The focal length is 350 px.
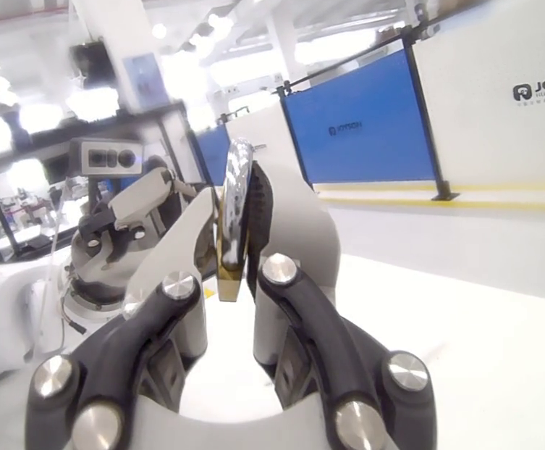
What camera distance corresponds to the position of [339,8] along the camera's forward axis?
5.523 meters

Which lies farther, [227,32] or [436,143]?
[227,32]

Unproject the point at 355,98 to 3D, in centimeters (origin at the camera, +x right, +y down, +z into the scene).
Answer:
(65.7, -101.7, 278.3)

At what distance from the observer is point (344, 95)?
9.403 feet

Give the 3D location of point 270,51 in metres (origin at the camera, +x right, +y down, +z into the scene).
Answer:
(-0.052, -2.850, 5.525)

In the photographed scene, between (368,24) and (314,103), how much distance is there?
11.671 ft

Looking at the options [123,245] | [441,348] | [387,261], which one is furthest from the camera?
[387,261]

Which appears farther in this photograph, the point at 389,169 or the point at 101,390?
the point at 389,169

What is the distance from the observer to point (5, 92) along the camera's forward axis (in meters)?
4.692

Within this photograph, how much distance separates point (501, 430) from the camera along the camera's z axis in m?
0.304

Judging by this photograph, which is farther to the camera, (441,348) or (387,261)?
(387,261)

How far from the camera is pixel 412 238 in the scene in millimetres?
2139

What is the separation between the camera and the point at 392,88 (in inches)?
97.83

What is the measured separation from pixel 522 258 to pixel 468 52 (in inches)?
47.20

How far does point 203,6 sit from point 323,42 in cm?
204.8

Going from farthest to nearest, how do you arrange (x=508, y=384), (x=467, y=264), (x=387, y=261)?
1. (x=387, y=261)
2. (x=467, y=264)
3. (x=508, y=384)

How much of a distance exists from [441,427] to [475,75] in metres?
2.231

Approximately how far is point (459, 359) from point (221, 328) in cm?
33.7

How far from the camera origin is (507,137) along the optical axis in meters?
2.046

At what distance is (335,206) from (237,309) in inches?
106.07

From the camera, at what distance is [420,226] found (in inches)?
87.82

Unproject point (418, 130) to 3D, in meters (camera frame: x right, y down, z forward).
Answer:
(1.019, -0.663, 2.487)

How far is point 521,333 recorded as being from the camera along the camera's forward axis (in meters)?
0.389
